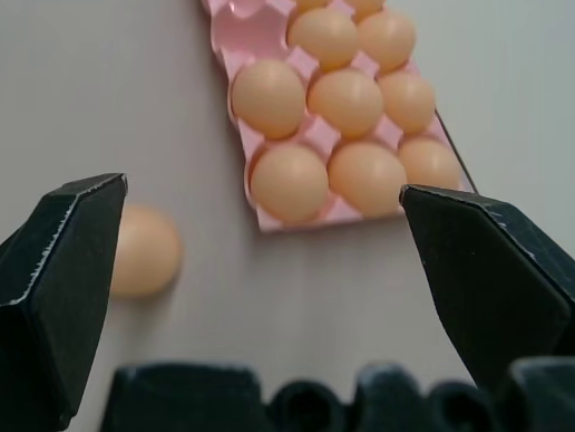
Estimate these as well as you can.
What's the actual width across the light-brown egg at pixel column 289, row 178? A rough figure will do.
About 4 centimeters.

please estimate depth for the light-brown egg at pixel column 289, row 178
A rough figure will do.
About 21 centimeters.

